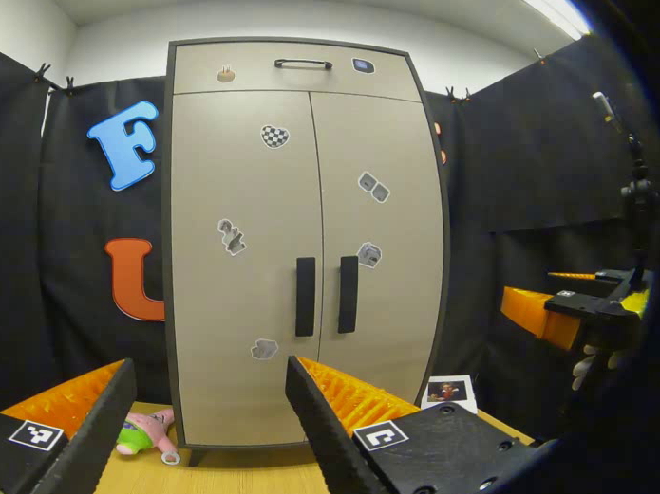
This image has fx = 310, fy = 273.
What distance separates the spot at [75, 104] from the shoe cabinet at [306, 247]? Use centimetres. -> Just about 100.3cm.
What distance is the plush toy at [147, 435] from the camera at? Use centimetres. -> About 52.6cm.
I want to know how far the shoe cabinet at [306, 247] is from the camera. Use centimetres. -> The shoe cabinet at [306, 247] sits about 49.1cm away.
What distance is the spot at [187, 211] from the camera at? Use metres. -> Roughly 0.425m.
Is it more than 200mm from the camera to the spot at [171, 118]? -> yes
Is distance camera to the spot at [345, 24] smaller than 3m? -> yes
